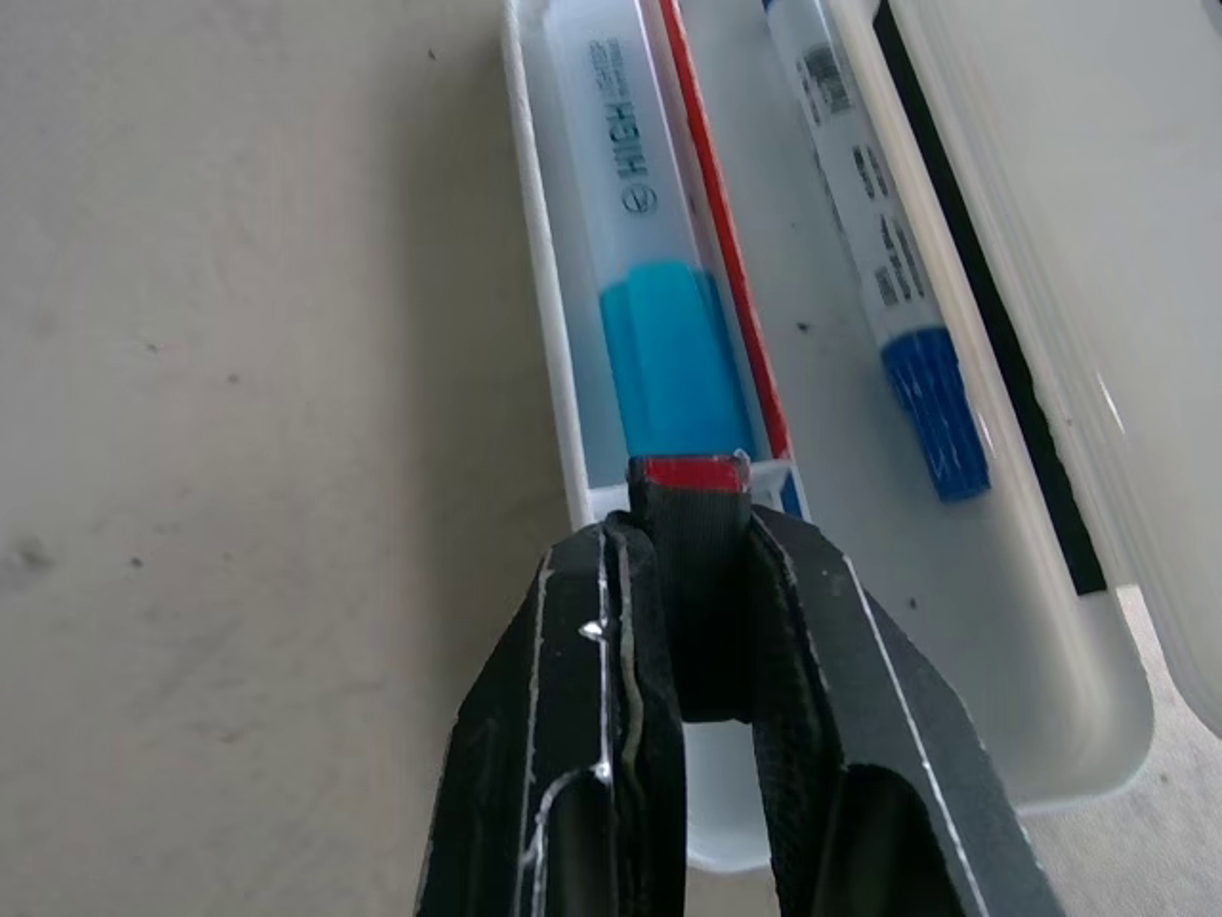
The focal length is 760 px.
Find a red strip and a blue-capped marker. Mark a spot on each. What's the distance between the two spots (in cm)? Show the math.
Red strip: pixel (697, 123), depth ≈ 15.9 cm
Blue-capped marker: pixel (898, 297), depth ≈ 14.8 cm
Offset across the image ≈ 5.5 cm
Depth offset = 15.9 − 14.8 = 1.1 cm
Straight-line distance = √(offset across the image² + depth offset²) = √(5.5² + 1.1²) = 5.6 cm
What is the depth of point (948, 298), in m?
0.142
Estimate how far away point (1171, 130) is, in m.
0.120
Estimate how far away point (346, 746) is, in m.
0.132
